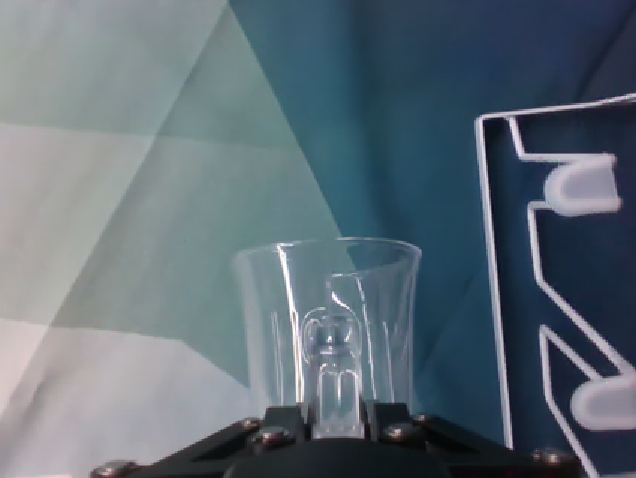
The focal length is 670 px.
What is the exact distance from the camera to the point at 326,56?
388mm

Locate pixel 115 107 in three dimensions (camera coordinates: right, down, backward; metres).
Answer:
(-0.117, -0.077, -0.399)

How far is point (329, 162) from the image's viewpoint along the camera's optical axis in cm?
39.6

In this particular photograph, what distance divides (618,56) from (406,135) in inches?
5.08

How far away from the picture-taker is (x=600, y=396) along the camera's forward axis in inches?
9.59

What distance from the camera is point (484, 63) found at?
384 millimetres

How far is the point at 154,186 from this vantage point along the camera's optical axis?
40.4 centimetres

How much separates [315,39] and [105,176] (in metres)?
0.146

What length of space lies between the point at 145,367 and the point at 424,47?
253 mm

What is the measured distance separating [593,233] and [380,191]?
127 mm

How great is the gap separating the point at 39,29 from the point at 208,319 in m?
0.194

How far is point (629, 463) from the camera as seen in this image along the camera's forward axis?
1.338 ft

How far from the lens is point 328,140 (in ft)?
1.294

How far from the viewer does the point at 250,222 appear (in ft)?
1.324

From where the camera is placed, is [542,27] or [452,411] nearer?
[542,27]

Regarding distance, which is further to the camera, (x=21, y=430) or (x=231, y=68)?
(x=21, y=430)

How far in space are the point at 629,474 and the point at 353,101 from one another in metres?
0.281

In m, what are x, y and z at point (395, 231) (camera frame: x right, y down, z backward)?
(0.046, -0.004, -0.400)

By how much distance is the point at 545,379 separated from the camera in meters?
0.403

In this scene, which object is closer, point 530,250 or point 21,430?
point 530,250

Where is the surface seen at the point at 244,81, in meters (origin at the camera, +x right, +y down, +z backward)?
(-0.042, -0.091, -0.393)
